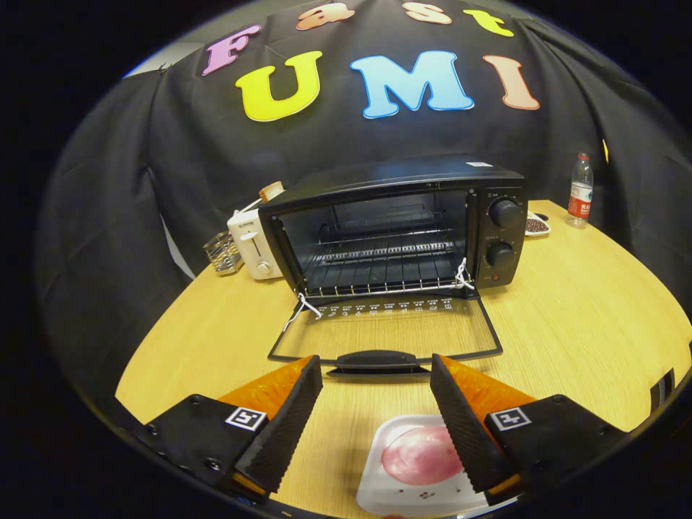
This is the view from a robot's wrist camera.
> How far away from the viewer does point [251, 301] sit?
The depth is 428 mm.
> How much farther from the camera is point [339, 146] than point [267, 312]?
About 286 mm.
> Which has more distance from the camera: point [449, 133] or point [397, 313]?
Point [449, 133] lies farther out.
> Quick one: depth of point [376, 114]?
The depth is 602 mm.
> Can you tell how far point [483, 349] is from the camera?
217 mm or so.
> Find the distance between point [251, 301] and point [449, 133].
Around 758 mm, point to point.
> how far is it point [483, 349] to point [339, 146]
That's roughly 720 mm.
